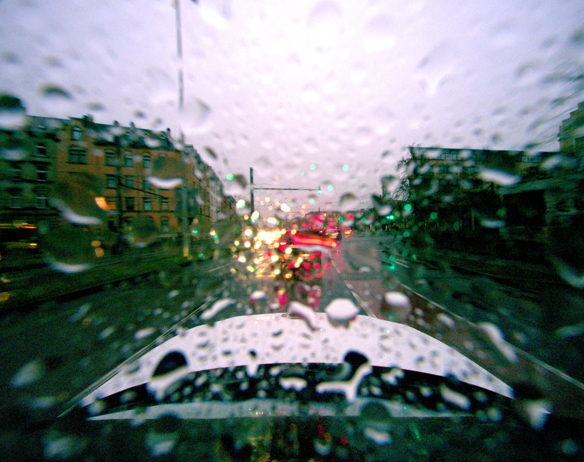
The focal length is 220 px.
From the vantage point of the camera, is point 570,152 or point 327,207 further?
point 570,152

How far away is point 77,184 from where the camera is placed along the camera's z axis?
104 ft

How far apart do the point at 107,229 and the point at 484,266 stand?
4350 centimetres

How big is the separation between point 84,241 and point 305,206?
39.7m

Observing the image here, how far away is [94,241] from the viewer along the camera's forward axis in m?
32.2

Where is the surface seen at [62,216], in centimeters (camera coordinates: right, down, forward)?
(-3327, -184, 3113)

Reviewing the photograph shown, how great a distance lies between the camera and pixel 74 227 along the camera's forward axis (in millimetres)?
31617

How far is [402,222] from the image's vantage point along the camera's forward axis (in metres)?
20.5

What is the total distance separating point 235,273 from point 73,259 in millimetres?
14415

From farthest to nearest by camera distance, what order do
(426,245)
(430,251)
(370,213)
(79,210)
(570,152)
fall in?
(370,213) > (79,210) > (426,245) > (430,251) > (570,152)

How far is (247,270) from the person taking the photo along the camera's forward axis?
8.20 meters

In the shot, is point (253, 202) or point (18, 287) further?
point (253, 202)

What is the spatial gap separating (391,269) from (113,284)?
9.00 metres

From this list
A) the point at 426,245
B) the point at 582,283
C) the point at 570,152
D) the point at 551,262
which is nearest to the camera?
the point at 582,283

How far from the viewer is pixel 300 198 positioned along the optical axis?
25.5 feet

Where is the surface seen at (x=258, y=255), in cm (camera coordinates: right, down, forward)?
(-132, 91, 769)

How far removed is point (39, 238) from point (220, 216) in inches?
1900

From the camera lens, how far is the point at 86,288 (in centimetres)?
545

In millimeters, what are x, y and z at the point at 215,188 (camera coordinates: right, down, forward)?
(-22352, -11332, 60542)

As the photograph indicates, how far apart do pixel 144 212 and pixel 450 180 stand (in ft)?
142

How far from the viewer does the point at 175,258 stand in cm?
1082

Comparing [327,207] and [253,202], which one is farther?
[253,202]

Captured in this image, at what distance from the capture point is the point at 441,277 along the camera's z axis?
678 centimetres
